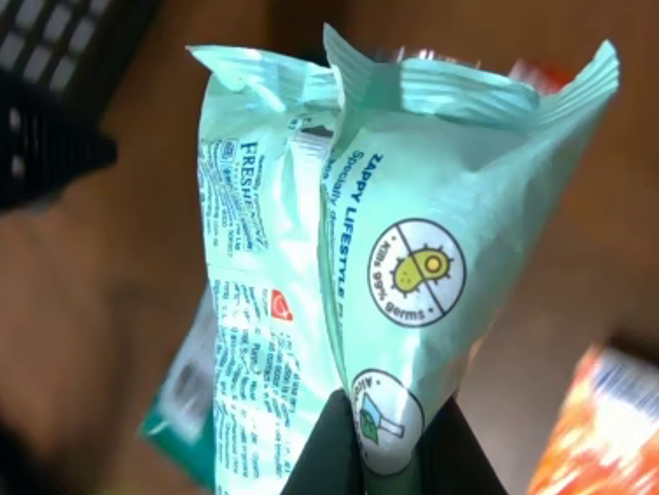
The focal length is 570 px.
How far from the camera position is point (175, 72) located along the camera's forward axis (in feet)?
1.597

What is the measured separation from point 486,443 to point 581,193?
0.138m

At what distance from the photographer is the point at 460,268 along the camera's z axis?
7.6cm

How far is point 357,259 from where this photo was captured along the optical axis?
3.24 inches

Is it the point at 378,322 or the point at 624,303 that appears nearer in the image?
the point at 378,322

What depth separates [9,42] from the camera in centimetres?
44.1

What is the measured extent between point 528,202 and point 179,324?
38.8cm

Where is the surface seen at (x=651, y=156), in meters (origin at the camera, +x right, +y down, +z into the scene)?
(0.159, -0.045, 0.264)

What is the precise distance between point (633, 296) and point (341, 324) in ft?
0.742

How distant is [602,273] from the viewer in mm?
269

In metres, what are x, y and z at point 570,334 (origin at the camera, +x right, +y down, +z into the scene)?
(0.120, 0.044, 0.274)

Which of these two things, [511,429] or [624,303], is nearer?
[624,303]

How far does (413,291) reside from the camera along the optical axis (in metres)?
0.077

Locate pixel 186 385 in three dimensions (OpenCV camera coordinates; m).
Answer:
(-0.096, 0.094, 0.399)

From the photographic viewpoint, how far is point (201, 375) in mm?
391

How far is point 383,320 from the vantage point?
3.13 inches

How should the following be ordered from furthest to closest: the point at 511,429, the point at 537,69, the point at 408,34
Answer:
the point at 408,34
the point at 537,69
the point at 511,429

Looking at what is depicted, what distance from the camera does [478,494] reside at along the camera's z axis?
60mm

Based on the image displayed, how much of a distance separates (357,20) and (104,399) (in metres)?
0.350

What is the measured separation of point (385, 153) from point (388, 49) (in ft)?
1.006

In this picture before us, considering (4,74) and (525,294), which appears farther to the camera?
(525,294)

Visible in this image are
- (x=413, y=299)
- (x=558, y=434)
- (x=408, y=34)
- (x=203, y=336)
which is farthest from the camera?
(x=203, y=336)

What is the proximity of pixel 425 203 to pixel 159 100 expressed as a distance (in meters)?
0.460
